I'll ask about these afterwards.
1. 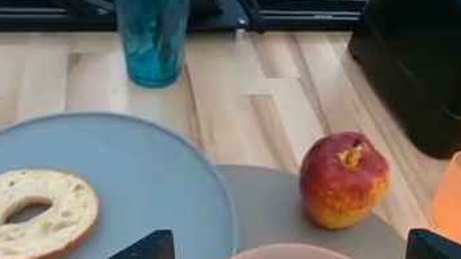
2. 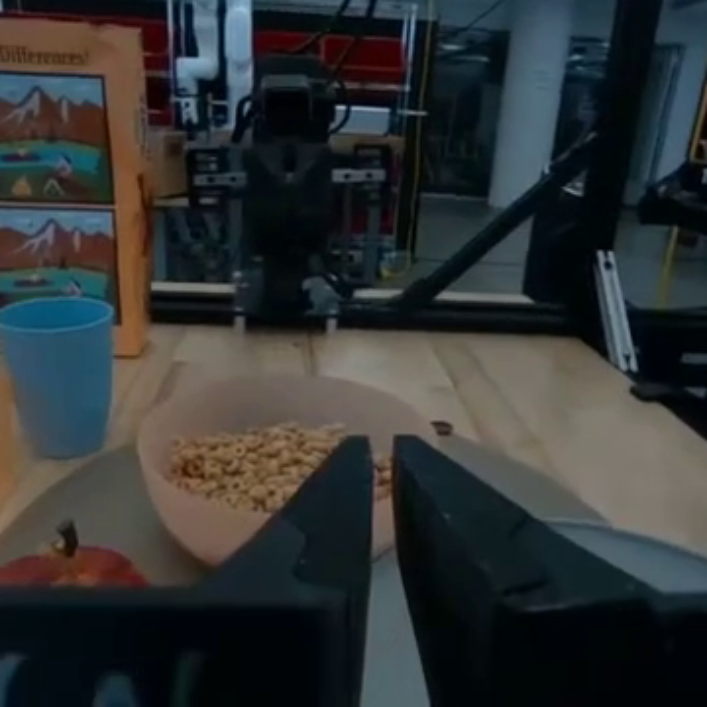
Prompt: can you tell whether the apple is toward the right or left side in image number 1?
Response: right

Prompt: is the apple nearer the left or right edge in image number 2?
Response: left

